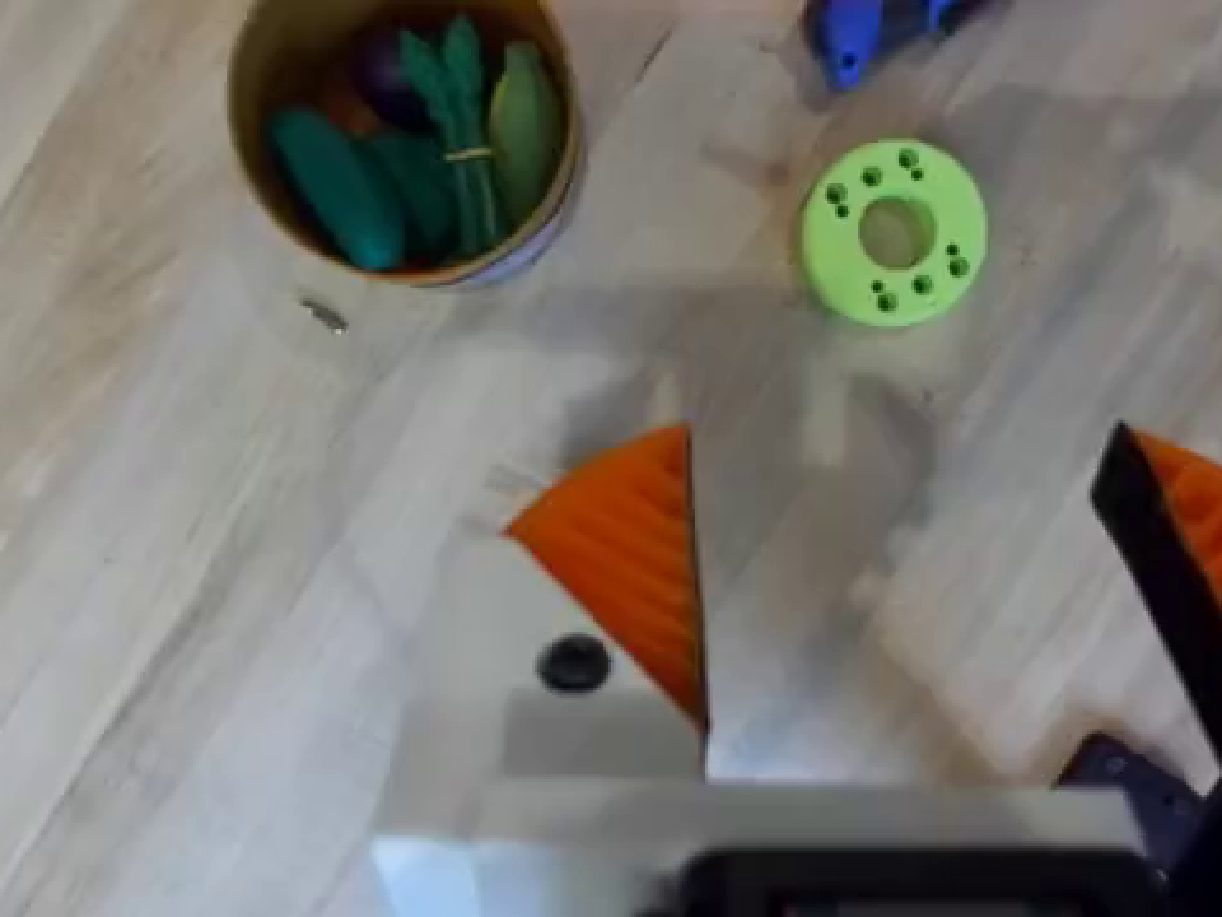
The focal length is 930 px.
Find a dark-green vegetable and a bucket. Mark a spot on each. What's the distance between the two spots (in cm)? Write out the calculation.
Dark-green vegetable: at (332, 184), depth ≈ 38.9 cm
Bucket: at (403, 128), depth ≈ 43.2 cm
Difference in the image plane ≈ 4.3 cm
Depth difference = 43.2 - 38.9 = 4.3 cm
Straight-line distance = √(difference in the image plane² + depth difference²) = √(4.3² + 4.3²) = 6.1 cm
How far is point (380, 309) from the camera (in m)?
0.477
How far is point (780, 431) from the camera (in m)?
0.474
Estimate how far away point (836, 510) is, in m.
0.473
